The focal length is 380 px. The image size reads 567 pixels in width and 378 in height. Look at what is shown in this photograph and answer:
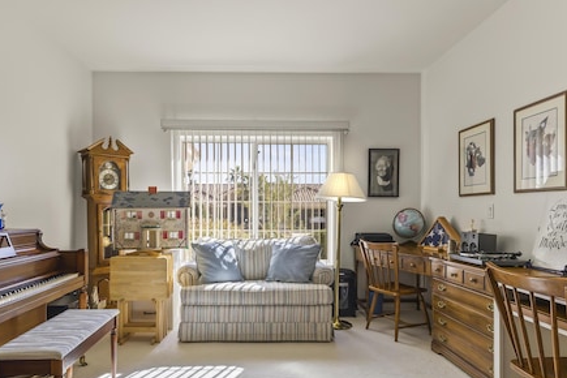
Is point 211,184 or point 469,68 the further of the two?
point 211,184

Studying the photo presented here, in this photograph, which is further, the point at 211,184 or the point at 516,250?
the point at 211,184

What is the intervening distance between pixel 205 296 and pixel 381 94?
3.06m

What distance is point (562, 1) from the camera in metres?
2.64

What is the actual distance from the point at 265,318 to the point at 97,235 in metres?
1.88

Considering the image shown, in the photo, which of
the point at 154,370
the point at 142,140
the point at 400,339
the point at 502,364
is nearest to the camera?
the point at 502,364

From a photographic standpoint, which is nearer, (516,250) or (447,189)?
(516,250)

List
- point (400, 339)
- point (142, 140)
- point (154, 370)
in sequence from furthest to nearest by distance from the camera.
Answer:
point (142, 140) > point (400, 339) > point (154, 370)

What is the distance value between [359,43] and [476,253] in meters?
2.17

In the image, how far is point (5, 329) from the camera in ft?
7.35

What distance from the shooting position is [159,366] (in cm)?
266

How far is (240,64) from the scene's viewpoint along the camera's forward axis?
4.19 meters

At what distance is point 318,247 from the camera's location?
12.1ft

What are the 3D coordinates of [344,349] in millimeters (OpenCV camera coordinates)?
(502, 1343, 3108)

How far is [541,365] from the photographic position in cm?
157

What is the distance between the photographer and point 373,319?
13.2 feet

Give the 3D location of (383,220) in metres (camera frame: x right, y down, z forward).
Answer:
(1.17, 0.39, 4.54)

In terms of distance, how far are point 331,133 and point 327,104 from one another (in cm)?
34

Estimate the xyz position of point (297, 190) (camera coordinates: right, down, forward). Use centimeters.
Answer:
(15, 3, 448)

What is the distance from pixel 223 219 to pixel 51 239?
1780 mm

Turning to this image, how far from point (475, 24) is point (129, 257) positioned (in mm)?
3621

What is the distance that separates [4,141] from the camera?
2.71 m

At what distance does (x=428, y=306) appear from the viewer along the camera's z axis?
4153mm
